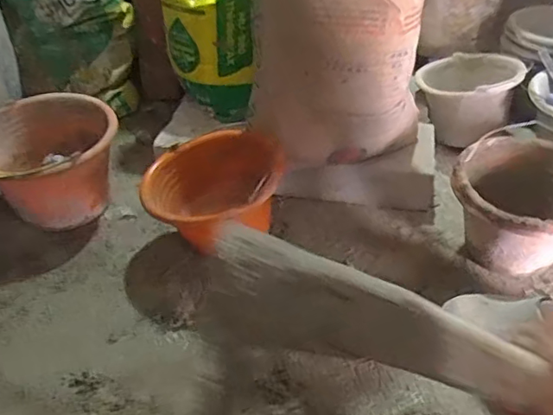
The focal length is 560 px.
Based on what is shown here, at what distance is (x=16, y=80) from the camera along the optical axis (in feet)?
3.807

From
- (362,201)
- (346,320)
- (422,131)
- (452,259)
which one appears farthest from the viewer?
(422,131)

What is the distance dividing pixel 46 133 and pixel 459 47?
1.062 meters

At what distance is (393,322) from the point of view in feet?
1.053

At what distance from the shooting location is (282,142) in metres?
1.092

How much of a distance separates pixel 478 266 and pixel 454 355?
29.68 inches

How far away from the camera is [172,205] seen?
3.682ft

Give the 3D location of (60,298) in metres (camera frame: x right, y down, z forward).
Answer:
(-0.388, 0.164, 1.001)

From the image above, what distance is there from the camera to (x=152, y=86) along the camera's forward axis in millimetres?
1518

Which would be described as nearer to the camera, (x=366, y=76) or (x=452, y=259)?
(x=366, y=76)

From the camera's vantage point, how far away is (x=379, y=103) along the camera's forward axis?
3.223 feet

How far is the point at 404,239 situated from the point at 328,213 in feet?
0.541

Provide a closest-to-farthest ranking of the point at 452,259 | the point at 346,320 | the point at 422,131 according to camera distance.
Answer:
the point at 346,320 → the point at 452,259 → the point at 422,131

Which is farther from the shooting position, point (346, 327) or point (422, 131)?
point (422, 131)

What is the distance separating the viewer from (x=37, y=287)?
1013 mm

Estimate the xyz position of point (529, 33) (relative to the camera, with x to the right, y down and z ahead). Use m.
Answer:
(0.615, -0.423, 1.360)

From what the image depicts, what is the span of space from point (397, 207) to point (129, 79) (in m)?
0.773

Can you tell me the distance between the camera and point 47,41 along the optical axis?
4.323 ft

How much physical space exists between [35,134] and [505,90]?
99.8cm

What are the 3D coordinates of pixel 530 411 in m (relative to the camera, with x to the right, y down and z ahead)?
(0.148, 0.119, 0.325)

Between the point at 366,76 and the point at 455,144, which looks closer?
the point at 366,76

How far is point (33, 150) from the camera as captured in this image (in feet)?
3.834

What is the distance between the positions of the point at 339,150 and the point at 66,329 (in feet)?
1.921
